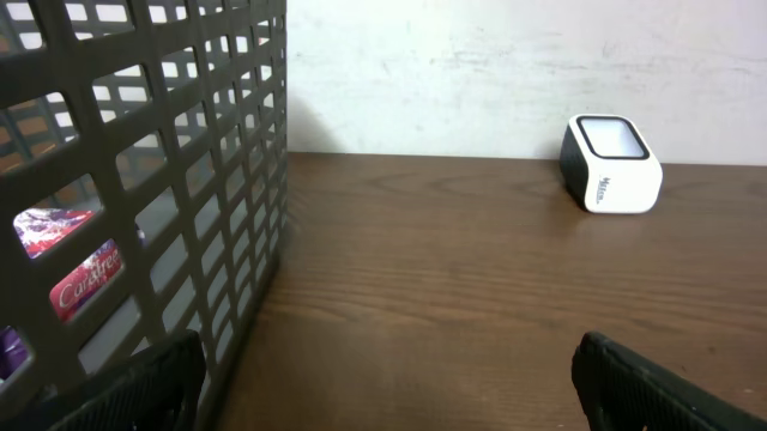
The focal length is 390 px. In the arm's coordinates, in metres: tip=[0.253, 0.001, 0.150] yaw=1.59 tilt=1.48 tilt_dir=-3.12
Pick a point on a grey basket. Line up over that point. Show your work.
Grey basket: pixel (185, 108)
Going straight down, the gripper lands: below the picture
Offset right in the picture: about -0.083 m
Offset up in the picture: about 0.095 m
Picture right, in the arm's axes = (cos(yaw), sin(yaw)) = (cos(1.59), sin(1.59)) = (-0.019, 1.000)
Picture up, in the arm's axes = (-sin(yaw), cos(yaw)) = (-1.000, -0.019)
Move = offset right * picture right + offset up * picture up = -0.083 * (-0.019, 1.000) + 0.095 * (-1.000, -0.019) = (-0.093, -0.085) m
New position = tip + move = (0.253, 0.001) + (-0.093, -0.085) = (0.160, -0.084) m
Length of the move = sqrt((-0.093)^2 + (-0.085)^2) = 0.126 m
Lined up already (within 0.02 m)? 0.126 >= 0.02, so no
